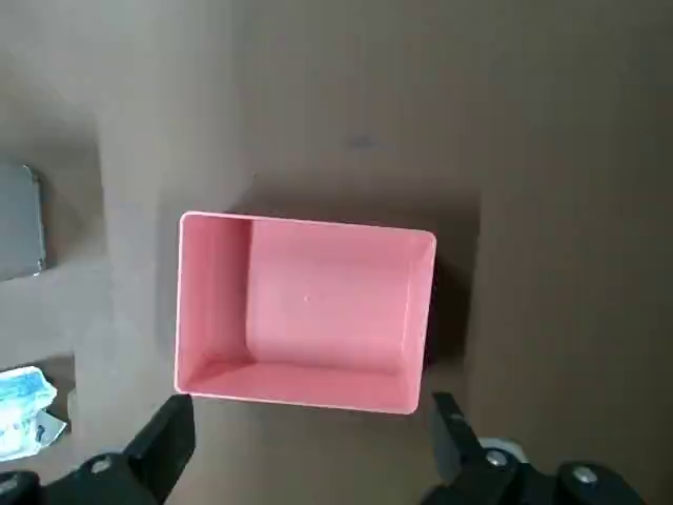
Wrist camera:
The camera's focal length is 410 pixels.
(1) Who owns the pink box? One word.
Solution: Unknown
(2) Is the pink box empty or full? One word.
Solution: Empty
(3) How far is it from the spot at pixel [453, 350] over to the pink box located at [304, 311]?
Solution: 236 mm
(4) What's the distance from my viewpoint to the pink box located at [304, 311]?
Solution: 620 mm
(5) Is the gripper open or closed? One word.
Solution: Open
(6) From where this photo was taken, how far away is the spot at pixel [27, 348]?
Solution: 639 mm
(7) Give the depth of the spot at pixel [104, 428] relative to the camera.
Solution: 649 mm
